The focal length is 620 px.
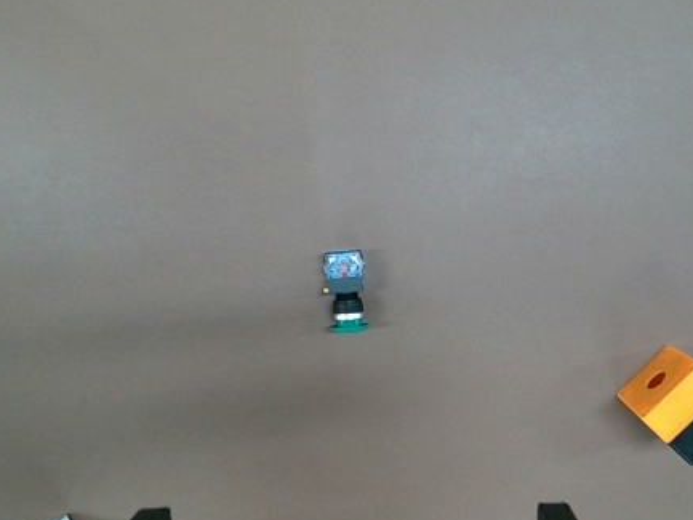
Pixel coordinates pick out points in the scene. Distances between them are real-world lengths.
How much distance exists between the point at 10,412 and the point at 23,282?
142mm

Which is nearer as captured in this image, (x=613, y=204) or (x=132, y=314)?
(x=613, y=204)

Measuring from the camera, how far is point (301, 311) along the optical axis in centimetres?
62.7

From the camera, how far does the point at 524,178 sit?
1.926 ft

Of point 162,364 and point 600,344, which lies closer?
point 600,344

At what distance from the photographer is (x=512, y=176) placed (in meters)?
0.588

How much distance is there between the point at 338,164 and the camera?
60.8 cm

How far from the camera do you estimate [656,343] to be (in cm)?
58.7

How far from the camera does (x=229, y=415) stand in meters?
0.648

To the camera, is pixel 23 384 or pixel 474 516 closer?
pixel 474 516

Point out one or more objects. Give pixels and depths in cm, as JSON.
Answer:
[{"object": "orange block", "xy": [679, 404], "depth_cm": 51.7}]

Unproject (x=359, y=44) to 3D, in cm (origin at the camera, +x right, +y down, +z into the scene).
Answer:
(1.3, -20.3, 59.4)

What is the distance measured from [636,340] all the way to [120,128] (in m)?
0.549

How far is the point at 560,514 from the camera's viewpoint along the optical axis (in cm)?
13.5

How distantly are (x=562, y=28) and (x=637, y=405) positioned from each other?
35.8cm

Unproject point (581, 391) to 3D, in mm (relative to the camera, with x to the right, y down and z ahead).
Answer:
(237, 132, 601)

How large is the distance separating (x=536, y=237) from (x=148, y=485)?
1.581 ft

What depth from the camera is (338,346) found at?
62.6 centimetres
